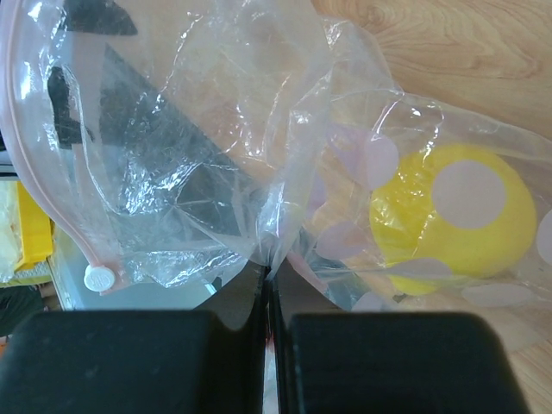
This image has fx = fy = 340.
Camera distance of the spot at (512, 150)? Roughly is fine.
17cm, roughly.
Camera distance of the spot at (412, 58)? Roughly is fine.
22cm, roughly.
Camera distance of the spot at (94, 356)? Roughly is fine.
3cm, roughly.
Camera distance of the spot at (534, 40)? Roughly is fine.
18cm, roughly.
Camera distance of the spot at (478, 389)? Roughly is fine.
3cm, roughly.
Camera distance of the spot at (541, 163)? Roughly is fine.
16cm, roughly.
